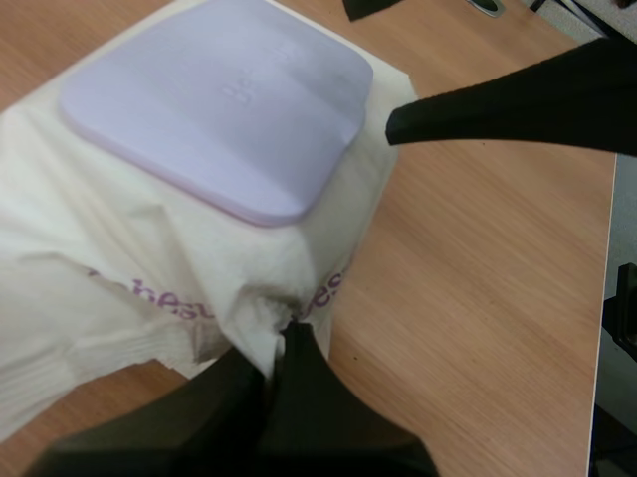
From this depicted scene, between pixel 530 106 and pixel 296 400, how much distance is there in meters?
0.09

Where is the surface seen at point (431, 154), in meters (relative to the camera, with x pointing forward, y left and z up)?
(0.276, -0.075, 0.059)

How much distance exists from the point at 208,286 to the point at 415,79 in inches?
11.62

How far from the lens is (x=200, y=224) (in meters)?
0.09

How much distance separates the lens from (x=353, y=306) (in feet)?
0.61

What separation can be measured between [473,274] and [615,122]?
0.15 meters

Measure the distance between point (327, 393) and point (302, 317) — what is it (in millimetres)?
42

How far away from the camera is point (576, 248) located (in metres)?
0.28

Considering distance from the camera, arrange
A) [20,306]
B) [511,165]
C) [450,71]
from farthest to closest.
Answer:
1. [450,71]
2. [511,165]
3. [20,306]

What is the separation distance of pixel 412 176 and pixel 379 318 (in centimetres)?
10.8

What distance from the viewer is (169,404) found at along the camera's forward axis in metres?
0.07

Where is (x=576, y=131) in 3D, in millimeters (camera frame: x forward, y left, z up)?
(98, -64, 27)

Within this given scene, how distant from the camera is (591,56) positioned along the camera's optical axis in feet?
0.29

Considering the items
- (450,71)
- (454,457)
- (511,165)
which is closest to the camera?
(454,457)

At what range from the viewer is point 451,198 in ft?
0.85

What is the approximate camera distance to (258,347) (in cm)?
8.9

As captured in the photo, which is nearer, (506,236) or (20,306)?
(20,306)

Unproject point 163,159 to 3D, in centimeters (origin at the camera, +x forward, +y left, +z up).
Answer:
(9.0, 3.8, 1.8)

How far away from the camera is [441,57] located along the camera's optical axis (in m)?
0.36

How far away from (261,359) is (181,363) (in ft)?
0.19

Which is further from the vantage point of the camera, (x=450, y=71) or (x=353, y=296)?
(x=450, y=71)

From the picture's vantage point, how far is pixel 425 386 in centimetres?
17.9

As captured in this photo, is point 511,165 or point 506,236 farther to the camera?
point 511,165
